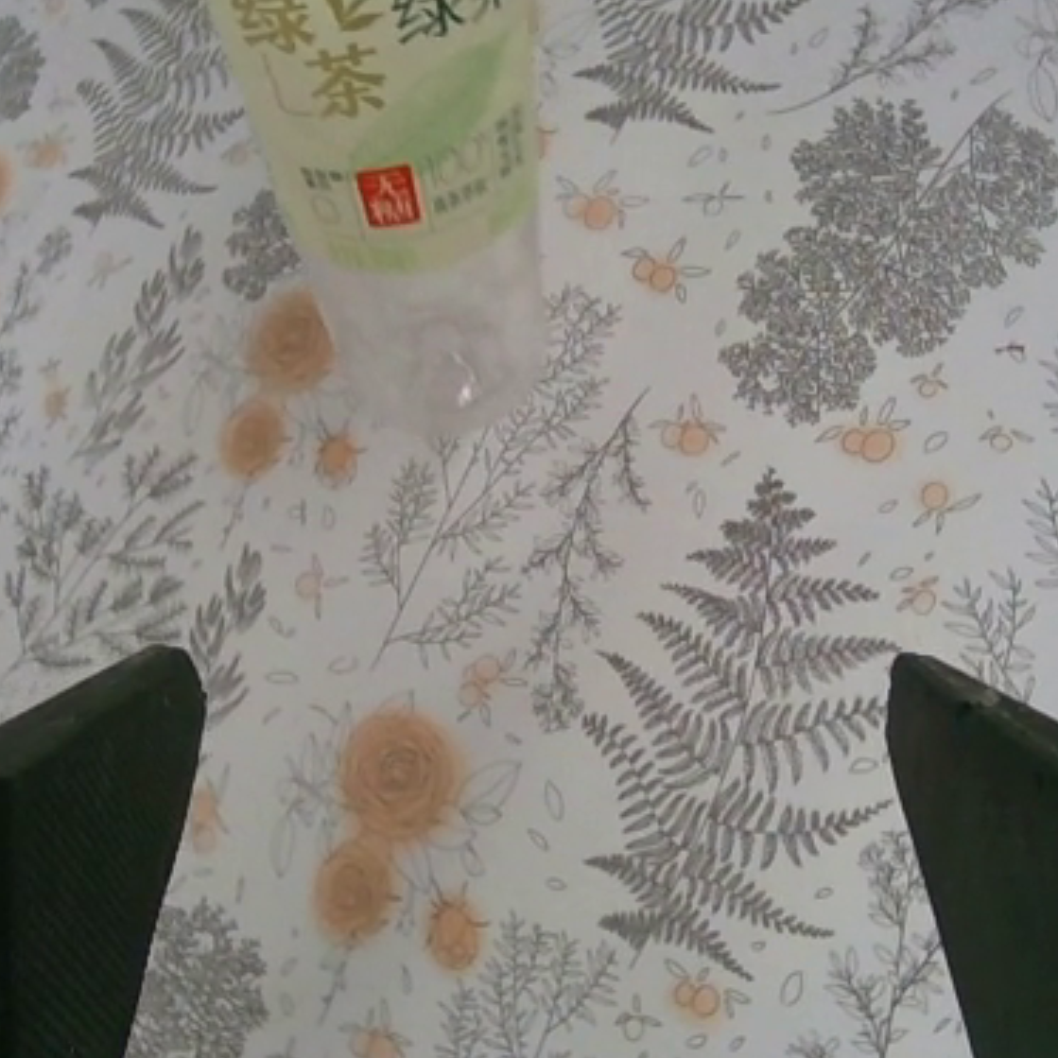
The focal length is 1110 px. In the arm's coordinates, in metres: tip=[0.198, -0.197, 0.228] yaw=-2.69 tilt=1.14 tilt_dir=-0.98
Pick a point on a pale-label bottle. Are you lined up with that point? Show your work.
Pale-label bottle: at (384, 106)
Spot straight below the gripper: (748, 754)
Gap right in the picture ~ -0.041 m
Gap up in the picture ~ 0.115 m
Picture right, in the arm's axes = (cos(yaw), sin(yaw)) = (cos(-2.69), sin(-2.69)) = (-0.900, -0.436)
Picture up, in the arm's axes = (-sin(yaw), cos(yaw)) = (0.436, -0.900)
Move = gap right * picture right + gap up * picture up = -0.041 * (-0.900, -0.436) + 0.115 * (0.436, -0.900) = (0.087, -0.086) m
Target = tip + move = (0.198, -0.197) + (0.087, -0.086) = (0.285, -0.283) m
Length of the move = sqrt(0.087**2 + (-0.086)**2) = 0.122 m
Lined up (within 0.02 m)? 0.122 >= 0.02, so no
